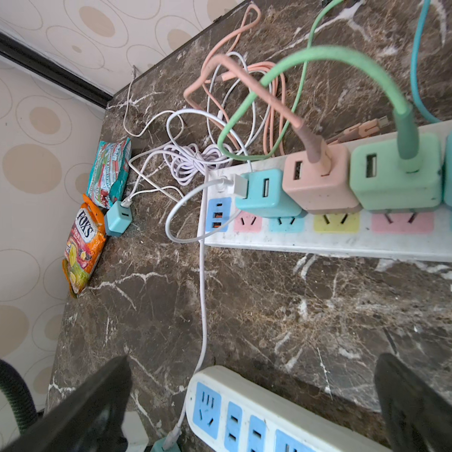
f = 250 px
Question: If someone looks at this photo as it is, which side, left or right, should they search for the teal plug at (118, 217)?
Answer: left

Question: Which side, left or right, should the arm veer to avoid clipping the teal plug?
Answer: right

